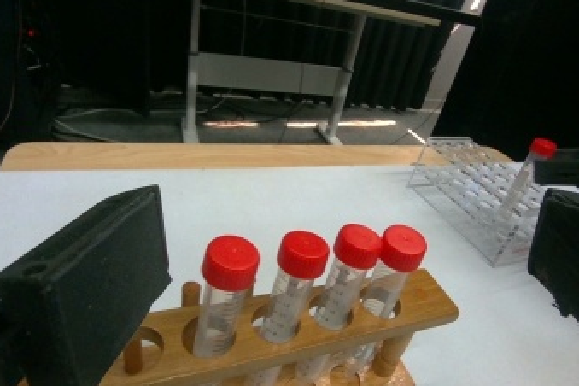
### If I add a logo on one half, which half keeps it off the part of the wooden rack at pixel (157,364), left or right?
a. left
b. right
b

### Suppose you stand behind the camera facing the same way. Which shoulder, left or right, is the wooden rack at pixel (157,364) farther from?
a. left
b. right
b

